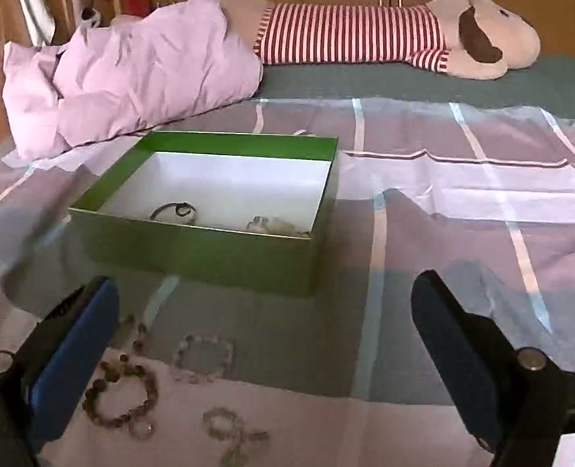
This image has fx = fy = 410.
Q1. distance the surface at (x=260, y=91) and the surface at (x=166, y=197)
A. 26.4 centimeters
B. 44.3 centimeters
A1. B. 44.3 centimeters

Q2. distance the surface at (x=477, y=35) and the surface at (x=215, y=114)
A. 70.1 centimeters
B. 113.2 centimeters
A2. A. 70.1 centimeters

Q3. distance the surface at (x=551, y=191) and the surface at (x=300, y=100)
A. 52.7 centimeters
B. 86.8 centimeters
C. 235.3 centimeters
D. 142.9 centimeters
A3. A. 52.7 centimeters

Q4. Say which is more distant from the camera: the surface at (x=300, y=100) or the surface at (x=166, y=197).
A. the surface at (x=166, y=197)
B. the surface at (x=300, y=100)
A4. B. the surface at (x=300, y=100)

Q5. So how far away from us is the surface at (x=215, y=114) in this picture?
A. 152.5 centimeters
B. 78.1 centimeters
A5. B. 78.1 centimeters

Q6. More than 20 centimeters between the camera and the surface at (x=551, y=191)?
A. Yes
B. No
A6. A. Yes

Q7. Quick one: depth of the surface at (x=477, y=35)?
A. 233.6 centimeters
B. 87.4 centimeters
C. 142.9 centimeters
A7. B. 87.4 centimeters

